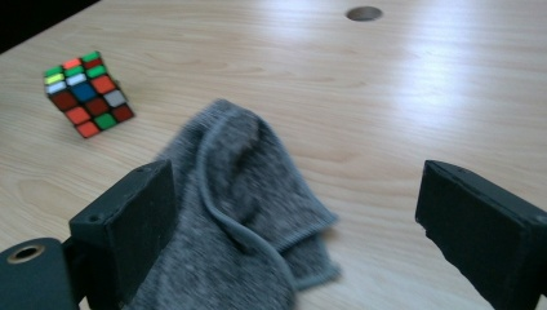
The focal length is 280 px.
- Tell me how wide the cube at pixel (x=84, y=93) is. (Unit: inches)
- Maybe 2.2 inches.
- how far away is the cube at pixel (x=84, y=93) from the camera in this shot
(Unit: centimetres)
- Roughly 26.4 centimetres from the viewpoint.
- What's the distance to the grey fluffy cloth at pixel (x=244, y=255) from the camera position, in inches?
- It's about 7.1 inches away.
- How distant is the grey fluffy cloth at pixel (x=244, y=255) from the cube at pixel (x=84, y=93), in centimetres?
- That's roughly 21.8 centimetres.
